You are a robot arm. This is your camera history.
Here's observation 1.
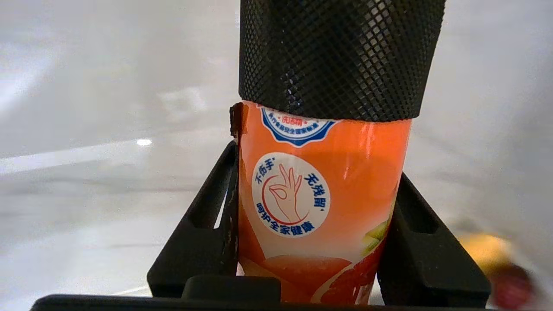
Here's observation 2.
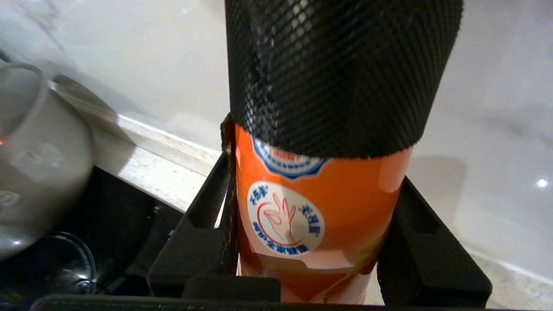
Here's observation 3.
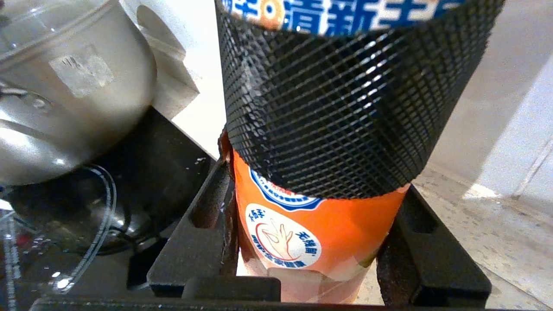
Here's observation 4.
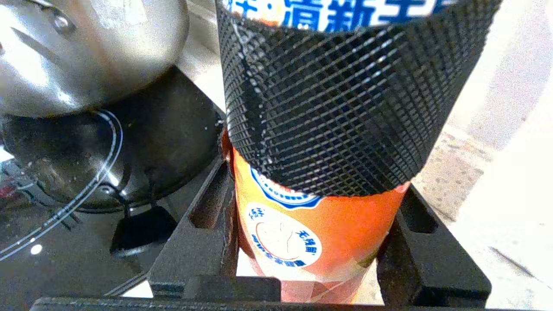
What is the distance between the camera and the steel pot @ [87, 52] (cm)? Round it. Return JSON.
{"answer_cm": 23}
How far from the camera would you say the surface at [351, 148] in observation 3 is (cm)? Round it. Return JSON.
{"answer_cm": 8}
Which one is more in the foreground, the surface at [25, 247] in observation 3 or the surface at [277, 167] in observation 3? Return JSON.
{"answer": "surface at [277, 167] in observation 3"}
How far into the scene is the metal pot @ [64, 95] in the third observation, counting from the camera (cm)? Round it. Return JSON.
{"answer_cm": 24}
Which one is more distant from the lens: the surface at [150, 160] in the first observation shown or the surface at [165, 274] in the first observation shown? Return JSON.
{"answer": "surface at [150, 160] in the first observation shown"}
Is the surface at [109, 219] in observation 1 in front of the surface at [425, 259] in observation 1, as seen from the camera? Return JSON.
{"answer": false}
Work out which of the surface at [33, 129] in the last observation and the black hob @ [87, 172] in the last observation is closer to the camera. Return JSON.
{"answer": "black hob @ [87, 172] in the last observation"}
